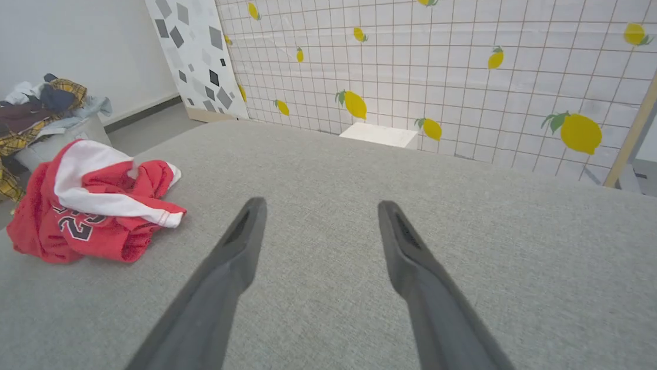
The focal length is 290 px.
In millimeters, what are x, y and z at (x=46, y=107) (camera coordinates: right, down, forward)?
(-1129, -310, 1063)

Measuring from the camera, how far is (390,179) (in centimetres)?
33.0

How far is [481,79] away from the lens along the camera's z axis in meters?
0.727

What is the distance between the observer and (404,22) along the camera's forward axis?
2.466ft

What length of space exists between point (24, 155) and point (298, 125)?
1150 mm

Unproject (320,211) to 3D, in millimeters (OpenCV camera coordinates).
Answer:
(-8, 26, 293)

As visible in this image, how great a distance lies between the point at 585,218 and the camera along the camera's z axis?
255 millimetres

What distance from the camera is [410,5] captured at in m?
0.723

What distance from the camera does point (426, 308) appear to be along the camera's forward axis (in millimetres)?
73

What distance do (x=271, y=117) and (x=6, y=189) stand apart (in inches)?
44.88

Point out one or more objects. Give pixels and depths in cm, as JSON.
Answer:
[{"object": "garment", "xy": [87, 204], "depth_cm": 25.6}, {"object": "lemon-patterned grid wall", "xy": [463, 40], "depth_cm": 70.4}]

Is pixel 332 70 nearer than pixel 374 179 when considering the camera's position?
No

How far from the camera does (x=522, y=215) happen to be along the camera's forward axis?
0.865ft

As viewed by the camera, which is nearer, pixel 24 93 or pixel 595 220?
pixel 595 220

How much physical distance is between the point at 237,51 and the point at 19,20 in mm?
1193

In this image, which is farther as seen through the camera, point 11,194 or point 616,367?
point 11,194

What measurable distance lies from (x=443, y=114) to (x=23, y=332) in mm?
897

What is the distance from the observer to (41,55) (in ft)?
4.430
